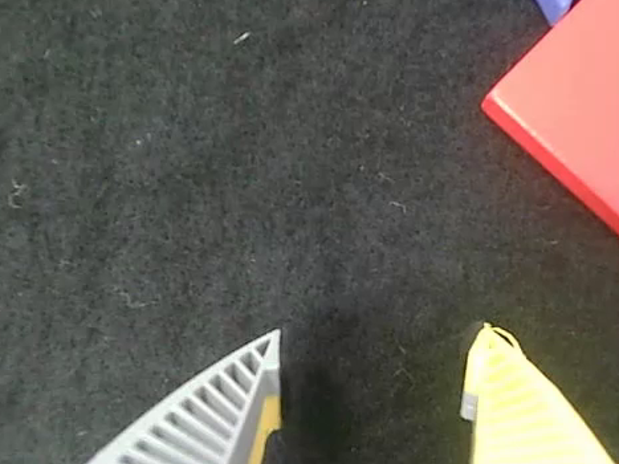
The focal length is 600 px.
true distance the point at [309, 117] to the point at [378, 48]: 2.3 cm.
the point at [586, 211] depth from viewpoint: 13.4 cm.
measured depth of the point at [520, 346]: 13.1 cm.
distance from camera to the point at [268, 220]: 13.8 cm.
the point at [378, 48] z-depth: 14.1 cm.
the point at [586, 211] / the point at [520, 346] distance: 3.3 cm.
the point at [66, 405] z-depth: 13.5 cm.
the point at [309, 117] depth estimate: 14.0 cm.
